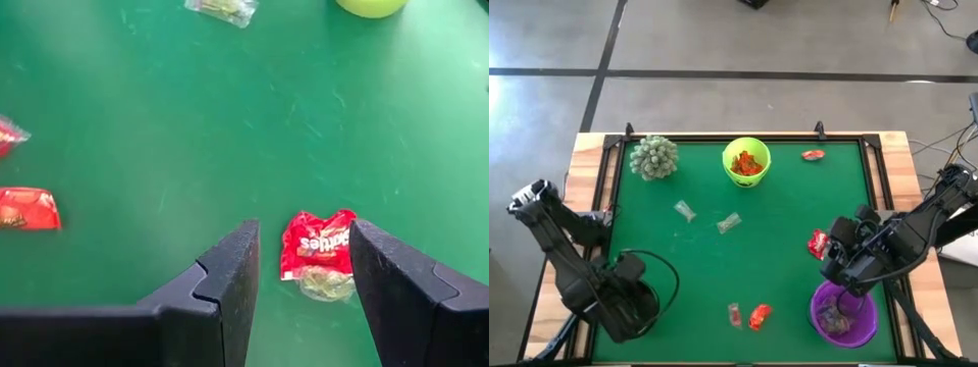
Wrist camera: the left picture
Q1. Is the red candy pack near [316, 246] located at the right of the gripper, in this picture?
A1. yes

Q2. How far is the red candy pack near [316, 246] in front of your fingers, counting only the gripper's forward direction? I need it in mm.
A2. 189 millimetres

